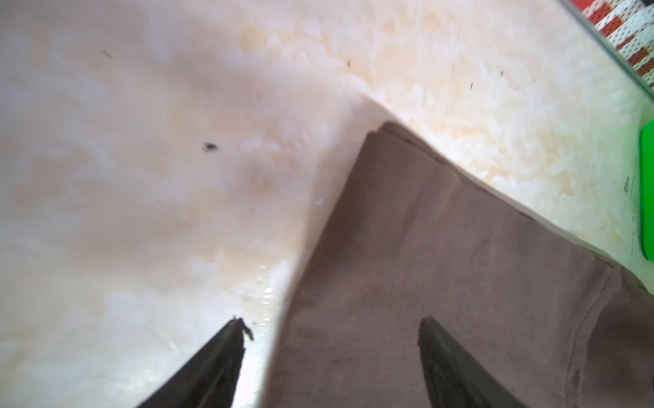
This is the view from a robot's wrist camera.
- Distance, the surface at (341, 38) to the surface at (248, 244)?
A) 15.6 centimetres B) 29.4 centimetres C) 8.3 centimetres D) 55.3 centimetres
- A)
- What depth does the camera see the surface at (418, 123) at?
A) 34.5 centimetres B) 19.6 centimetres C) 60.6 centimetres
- B)
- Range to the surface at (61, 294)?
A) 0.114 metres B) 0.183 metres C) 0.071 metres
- A)
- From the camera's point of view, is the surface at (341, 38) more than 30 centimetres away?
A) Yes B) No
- B)
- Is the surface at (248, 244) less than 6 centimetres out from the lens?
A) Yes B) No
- B)
